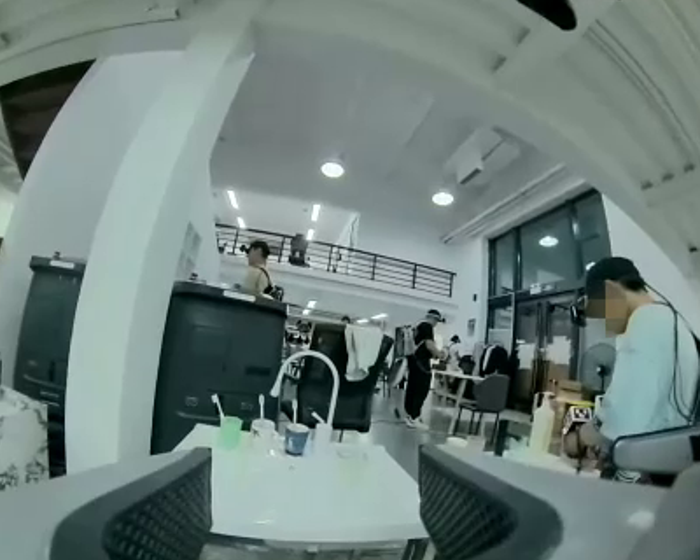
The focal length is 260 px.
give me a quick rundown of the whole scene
A white table in front holds a few cups with toothbrushes in them and a white curved faucet, with dark mesh-textured gripper parts at the bottom edge. Behind it are large black cabinet-like units, a chair with a white cloth over it, and several people, some wearing caps. Further back there's an upper level with a black railing, and tall dark-framed windows on the right.
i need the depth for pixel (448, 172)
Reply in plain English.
Looking through the camera, pixel (448, 172) is about 571.8 centimeters away.
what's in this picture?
A wide-angle view of a large white indoor space with a small white table holding cups with toothbrushes and a curved faucet, plus several people around the room.
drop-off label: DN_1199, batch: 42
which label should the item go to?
It should go to DN_1199.
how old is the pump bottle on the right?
Can't tell its age from a photo.
